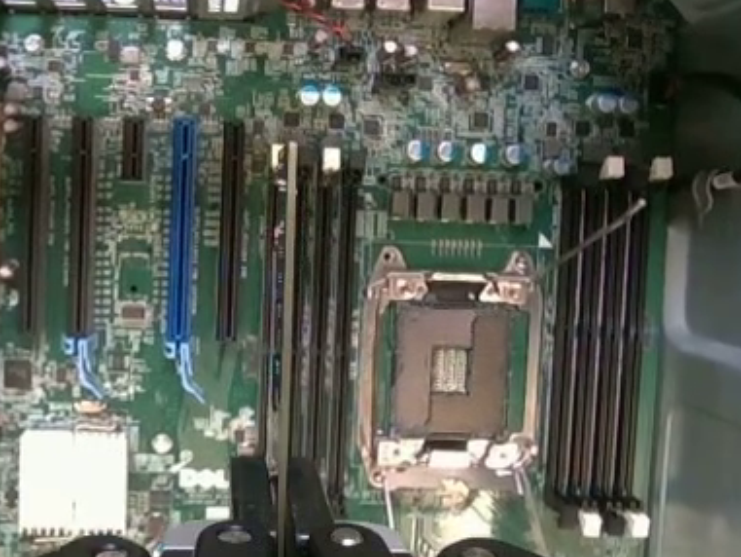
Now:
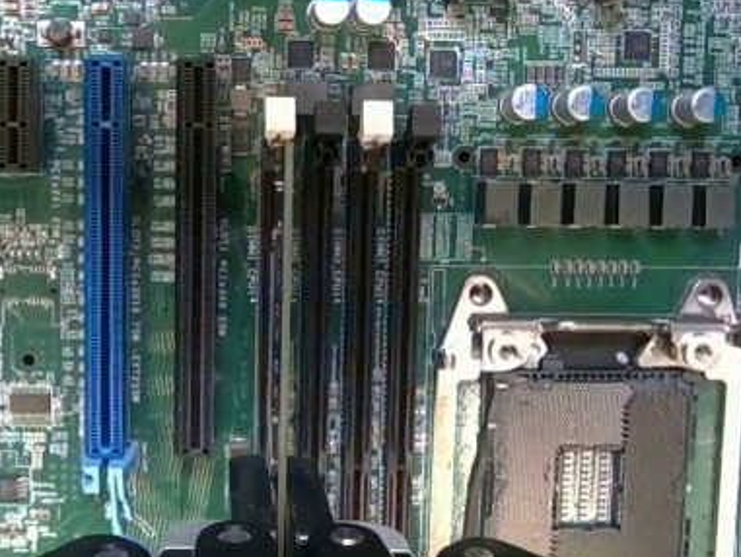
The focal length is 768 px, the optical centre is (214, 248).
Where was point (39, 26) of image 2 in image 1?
[147, 100]
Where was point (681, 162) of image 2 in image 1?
[505, 185]
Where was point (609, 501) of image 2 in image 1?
[463, 379]
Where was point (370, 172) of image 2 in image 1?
[328, 186]
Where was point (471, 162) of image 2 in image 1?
[386, 183]
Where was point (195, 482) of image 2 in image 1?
[227, 359]
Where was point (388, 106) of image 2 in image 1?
[337, 150]
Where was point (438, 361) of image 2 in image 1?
[365, 295]
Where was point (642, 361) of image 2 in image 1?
[482, 298]
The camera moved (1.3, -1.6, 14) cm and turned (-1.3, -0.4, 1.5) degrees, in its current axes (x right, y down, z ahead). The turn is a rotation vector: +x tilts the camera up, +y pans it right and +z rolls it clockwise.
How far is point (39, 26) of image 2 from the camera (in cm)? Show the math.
Same point in image 1: (147, 100)
Lens distortion: small
Without the rotation = (147, 100) rotated by (1.3, 0.4, -1.5) degrees = (148, 84)
Shift in x = 148 − 39 = 109 px
Pixels from centre = 148 − 214 = -66 px
Depth = (focal length × move right − pixels from centre × move ahead) / shift = (768 × 1.3 − (-66) × 14) / 109 = (998.4 − (-924)) / 109 = 1922.4 / 109 = 17.6 cm
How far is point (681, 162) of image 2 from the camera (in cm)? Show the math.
Same point in image 1: (505, 185)
Lens distortion: small
Without the rotation = (505, 185) rotated by (1.3, 0.4, -1.5) degrees = (510, 160)
Shift in x = 510 − 681 = -171 px
Pixels from centre = 510 − 214 = 296 px
Depth = (focal length × move right − pixels from centre × move ahead) / shift = (768 × 1.3 − 296 × 14) / (-171) = (998.4 − 4144) / (-171) = -3145.6 / (-171) = 18.4 cm
